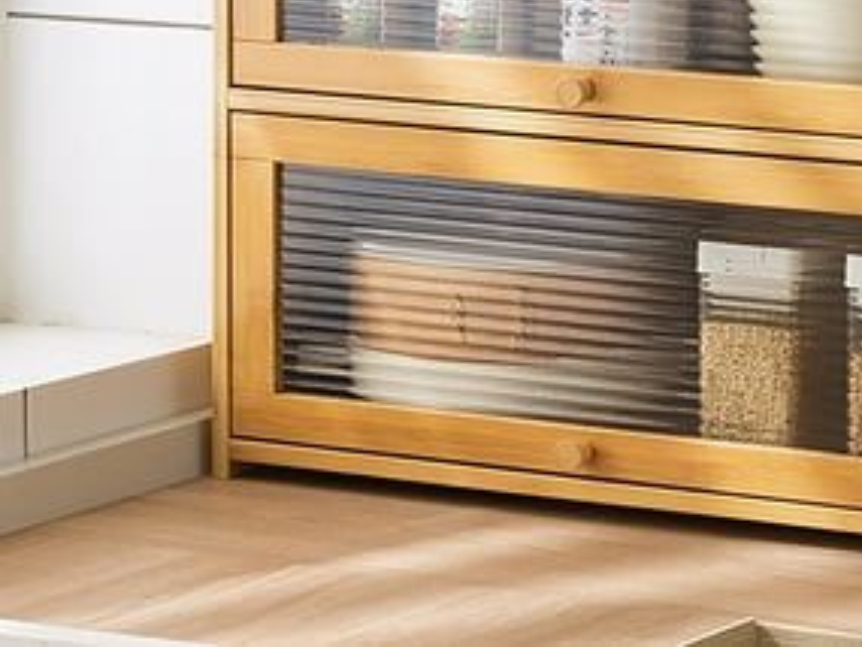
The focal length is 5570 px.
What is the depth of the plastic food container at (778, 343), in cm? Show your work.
Edge pixels: (769, 245), (769, 445)
Physical span ≈ 15.2 cm
Span in the image = 445 - 245 = 200 px
Depth = focal length × physical span / span in the image = 5570 × 15.2 / 200 = 423.3 cm
